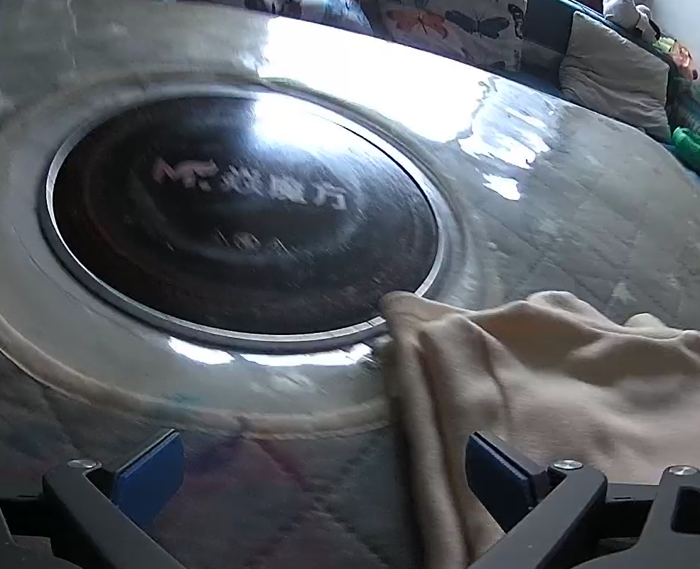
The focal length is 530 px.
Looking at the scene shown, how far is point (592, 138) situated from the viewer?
55.8 centimetres

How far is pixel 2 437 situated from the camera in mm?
147

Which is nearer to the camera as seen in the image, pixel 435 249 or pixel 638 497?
pixel 638 497

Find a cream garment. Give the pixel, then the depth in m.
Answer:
(573,379), 0.224 m

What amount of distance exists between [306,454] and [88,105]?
0.272 m

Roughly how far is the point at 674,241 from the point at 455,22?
1.615m

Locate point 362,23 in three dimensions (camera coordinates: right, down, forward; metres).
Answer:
(0.048, -0.860, 1.601)

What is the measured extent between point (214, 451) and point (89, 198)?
15.7cm

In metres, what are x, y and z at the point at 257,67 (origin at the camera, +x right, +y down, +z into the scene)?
(-0.076, -0.183, 0.417)

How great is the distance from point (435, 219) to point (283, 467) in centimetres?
19.4

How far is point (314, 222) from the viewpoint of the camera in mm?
286

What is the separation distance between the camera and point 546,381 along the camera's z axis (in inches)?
8.40

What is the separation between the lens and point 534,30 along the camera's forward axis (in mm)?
1929

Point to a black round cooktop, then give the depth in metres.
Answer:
(246,222), 0.271 metres

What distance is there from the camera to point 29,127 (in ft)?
0.904

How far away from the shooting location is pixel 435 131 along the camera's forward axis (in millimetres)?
418

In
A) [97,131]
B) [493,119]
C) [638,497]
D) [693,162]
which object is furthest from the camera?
[693,162]

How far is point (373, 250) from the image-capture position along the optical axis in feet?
0.933

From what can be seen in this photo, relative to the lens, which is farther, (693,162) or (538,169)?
(693,162)
